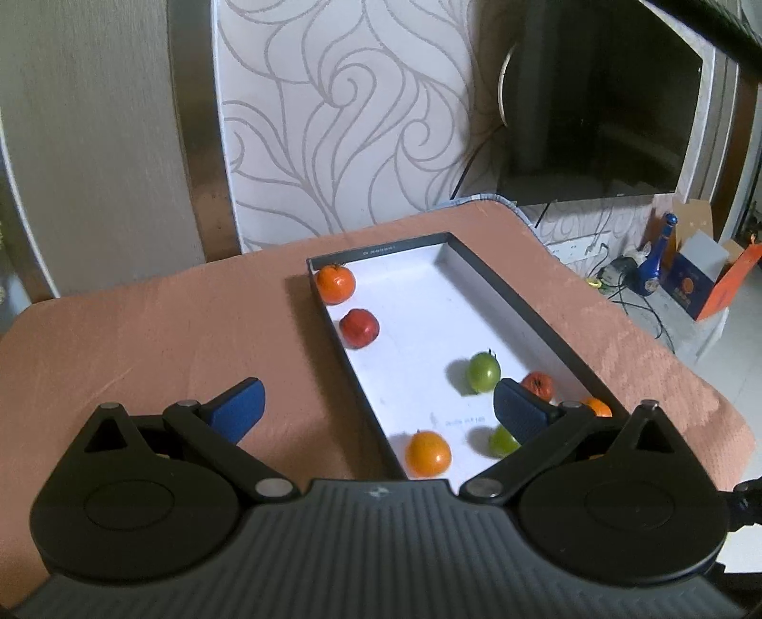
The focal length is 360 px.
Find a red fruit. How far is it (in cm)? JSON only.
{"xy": [358, 327], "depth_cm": 30.6}
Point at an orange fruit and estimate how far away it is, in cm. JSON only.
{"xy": [427, 454], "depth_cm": 21.1}
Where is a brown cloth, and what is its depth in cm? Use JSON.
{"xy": [152, 344], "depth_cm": 31.3}
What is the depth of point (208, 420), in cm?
9.8
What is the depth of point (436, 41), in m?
0.47
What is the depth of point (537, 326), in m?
0.30
